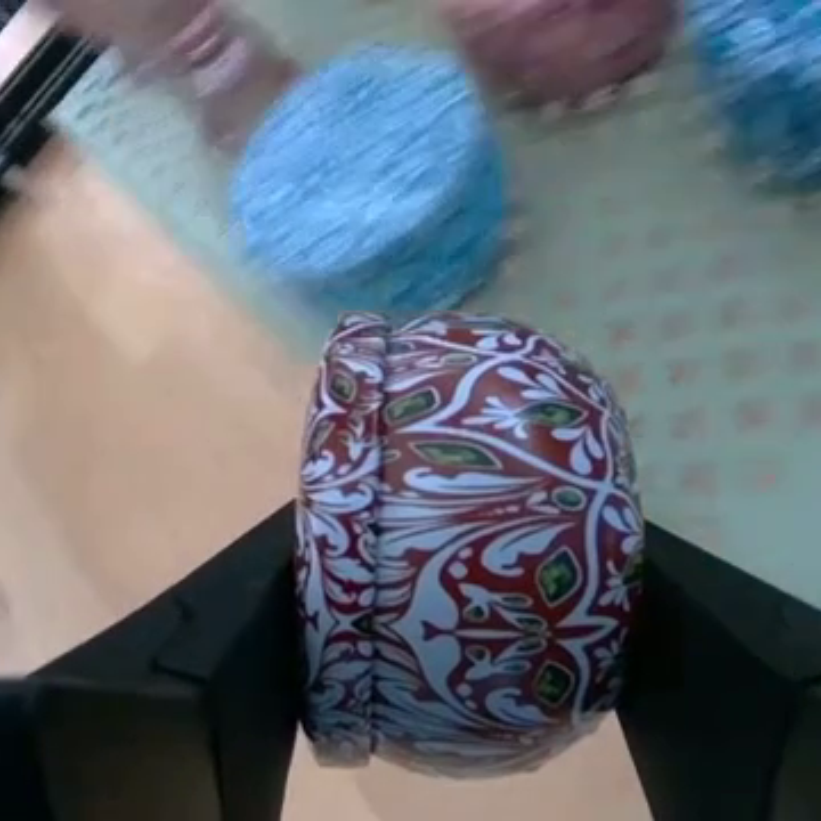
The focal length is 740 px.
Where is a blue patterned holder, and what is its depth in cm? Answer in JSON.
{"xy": [370, 206], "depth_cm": 15.3}
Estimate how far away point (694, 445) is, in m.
0.144
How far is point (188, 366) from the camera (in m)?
0.408
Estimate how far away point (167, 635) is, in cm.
6.5
